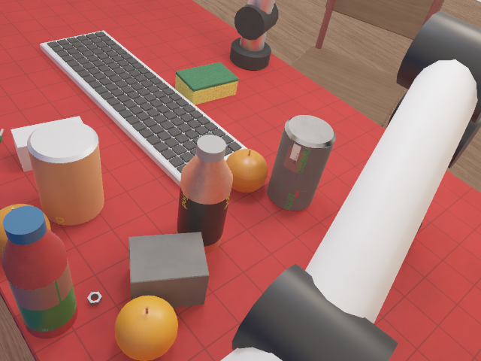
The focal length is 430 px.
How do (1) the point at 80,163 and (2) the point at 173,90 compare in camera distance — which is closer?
(1) the point at 80,163

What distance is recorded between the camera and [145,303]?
1.357 ft

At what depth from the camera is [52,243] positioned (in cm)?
36.7

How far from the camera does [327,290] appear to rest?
0.282 m

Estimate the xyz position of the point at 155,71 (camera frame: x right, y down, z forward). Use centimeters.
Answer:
(-16.0, -20.3, 81.2)

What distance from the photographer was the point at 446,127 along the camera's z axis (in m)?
0.343

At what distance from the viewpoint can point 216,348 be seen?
449 mm

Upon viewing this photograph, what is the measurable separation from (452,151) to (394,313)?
0.245 metres

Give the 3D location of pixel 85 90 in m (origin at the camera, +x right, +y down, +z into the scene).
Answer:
(-0.258, -0.149, 0.723)

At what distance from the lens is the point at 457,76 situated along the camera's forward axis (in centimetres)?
36.4

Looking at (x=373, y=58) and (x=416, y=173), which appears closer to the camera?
(x=416, y=173)

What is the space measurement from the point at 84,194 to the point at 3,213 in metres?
0.085

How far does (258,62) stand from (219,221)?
0.457 m

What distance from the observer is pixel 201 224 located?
1.614 feet

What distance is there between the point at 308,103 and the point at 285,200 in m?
0.291

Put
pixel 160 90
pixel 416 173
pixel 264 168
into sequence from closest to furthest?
pixel 416 173, pixel 264 168, pixel 160 90

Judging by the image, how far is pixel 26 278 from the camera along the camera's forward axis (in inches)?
14.09

